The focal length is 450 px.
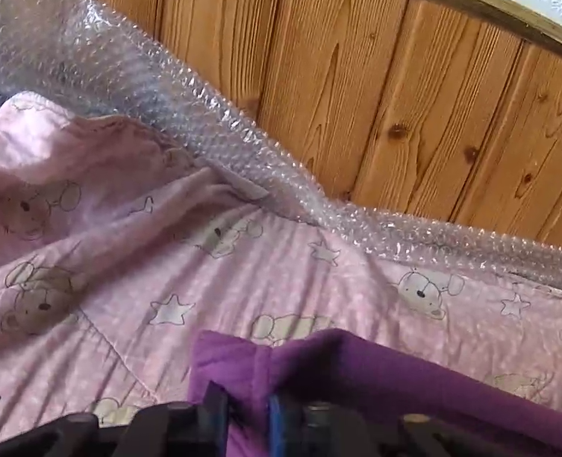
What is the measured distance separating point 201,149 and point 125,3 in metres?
0.138

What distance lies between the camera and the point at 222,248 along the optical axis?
0.338 m

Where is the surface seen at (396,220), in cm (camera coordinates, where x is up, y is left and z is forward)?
(0.7, -9.3, 35.9)

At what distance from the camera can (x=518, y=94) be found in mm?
312

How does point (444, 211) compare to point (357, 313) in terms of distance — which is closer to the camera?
point (357, 313)

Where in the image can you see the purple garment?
(455, 404)

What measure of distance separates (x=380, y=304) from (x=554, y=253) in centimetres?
18.5

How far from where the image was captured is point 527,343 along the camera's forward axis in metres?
0.325

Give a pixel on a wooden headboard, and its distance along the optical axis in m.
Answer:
(455,102), 0.327 m

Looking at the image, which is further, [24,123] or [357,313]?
[357,313]

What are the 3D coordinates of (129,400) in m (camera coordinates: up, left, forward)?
(-0.095, 0.084, 0.229)

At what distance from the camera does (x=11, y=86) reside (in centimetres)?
29.3

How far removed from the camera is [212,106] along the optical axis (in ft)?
1.046

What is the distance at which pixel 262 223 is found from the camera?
0.371 meters

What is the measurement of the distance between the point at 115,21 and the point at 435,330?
1.096ft

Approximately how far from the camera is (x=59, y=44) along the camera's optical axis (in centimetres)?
31.3

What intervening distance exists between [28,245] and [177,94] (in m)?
0.152

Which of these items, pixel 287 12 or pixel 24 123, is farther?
pixel 287 12

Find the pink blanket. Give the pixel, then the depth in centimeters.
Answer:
[52, 307], 25.9 centimeters

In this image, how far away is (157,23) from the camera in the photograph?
1.072 feet
